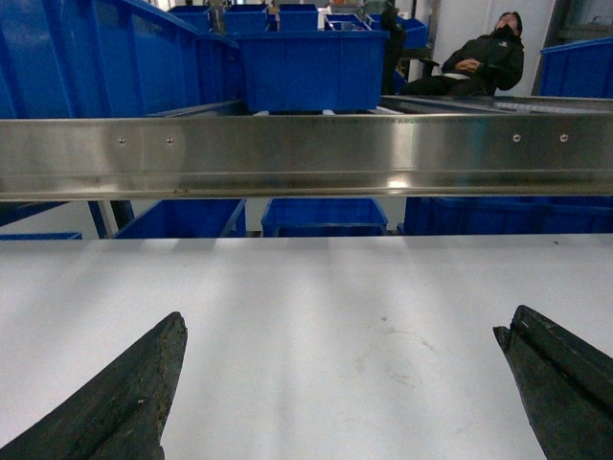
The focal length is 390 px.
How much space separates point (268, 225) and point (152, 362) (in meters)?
1.201

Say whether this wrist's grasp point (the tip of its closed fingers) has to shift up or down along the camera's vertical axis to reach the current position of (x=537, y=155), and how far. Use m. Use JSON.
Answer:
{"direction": "up", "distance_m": 0.126}

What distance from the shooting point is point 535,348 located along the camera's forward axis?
3.62 inches

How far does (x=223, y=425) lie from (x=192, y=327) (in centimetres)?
12.7

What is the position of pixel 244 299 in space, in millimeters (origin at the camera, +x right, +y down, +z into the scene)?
(-82, 69, 447)

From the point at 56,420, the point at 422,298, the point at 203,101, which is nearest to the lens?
the point at 56,420

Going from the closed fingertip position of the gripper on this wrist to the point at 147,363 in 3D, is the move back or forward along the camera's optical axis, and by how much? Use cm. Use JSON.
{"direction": "back", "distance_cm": 2.1}

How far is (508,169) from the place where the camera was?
481 millimetres

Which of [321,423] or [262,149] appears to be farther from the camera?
[262,149]

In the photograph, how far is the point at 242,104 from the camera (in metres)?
0.952

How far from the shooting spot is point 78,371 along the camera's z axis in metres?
0.357

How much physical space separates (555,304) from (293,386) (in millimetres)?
312

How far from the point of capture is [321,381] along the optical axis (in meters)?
0.343

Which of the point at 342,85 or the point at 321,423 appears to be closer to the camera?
the point at 321,423

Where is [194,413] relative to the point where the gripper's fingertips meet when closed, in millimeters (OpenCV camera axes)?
(-107, 120, 215)

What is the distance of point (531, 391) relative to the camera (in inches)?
3.58

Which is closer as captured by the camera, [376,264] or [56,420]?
[56,420]

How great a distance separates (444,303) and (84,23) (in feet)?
1.706

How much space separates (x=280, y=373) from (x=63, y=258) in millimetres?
370

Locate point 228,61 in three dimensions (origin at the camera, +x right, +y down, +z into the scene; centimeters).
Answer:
(-21.4, -43.5, 94.4)

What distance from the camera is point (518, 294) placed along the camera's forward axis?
453 millimetres

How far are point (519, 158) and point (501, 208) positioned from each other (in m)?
0.400

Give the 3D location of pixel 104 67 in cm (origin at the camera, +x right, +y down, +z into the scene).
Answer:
(-25.5, -20.8, 46.5)

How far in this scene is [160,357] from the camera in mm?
83

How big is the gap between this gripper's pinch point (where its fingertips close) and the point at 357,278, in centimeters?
38.4

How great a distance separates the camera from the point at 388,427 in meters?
0.305

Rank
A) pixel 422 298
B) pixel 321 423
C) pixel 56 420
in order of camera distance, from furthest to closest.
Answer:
1. pixel 422 298
2. pixel 321 423
3. pixel 56 420
